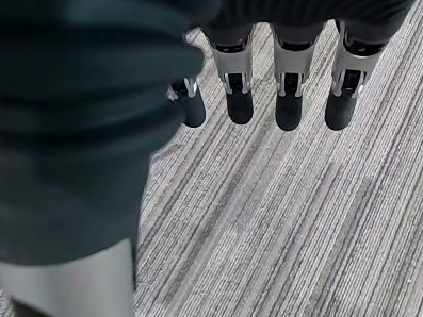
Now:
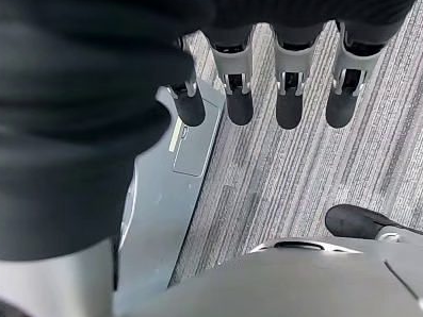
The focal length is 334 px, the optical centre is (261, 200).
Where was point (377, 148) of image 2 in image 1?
[169, 245]
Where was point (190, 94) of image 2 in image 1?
on the gripper
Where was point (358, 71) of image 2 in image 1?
on the gripper
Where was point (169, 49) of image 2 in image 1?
on the gripper
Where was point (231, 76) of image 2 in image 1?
on the gripper
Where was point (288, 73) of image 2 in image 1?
on the gripper
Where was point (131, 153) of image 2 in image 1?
on the gripper
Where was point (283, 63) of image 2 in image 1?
on the gripper
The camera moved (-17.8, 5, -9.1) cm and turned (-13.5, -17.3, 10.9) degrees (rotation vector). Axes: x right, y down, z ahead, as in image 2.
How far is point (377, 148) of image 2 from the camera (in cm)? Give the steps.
Match in image 1: (169, 245)
Lens distortion: small
Without the rotation = (169, 245) rotated by (13.5, 17.3, -10.9) degrees = (275, 172)
Parallax in x = 275 − 377 = -102 px
Pixels from centre = 275 − 261 = 14 px
Depth = (focal length × move right − pixels from centre × move ahead) ÷ parallax = (334 × (-17.8) − 14 × (-9.1)) ÷ (-102) = (-5945.2 − (-127.4)) ÷ (-102) = -5817.8 ÷ (-102) = 57.0 cm
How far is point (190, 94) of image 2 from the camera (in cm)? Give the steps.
Match in image 1: it moves with the camera, so can't triangulate
Estimated depth ≈ 16.6 cm
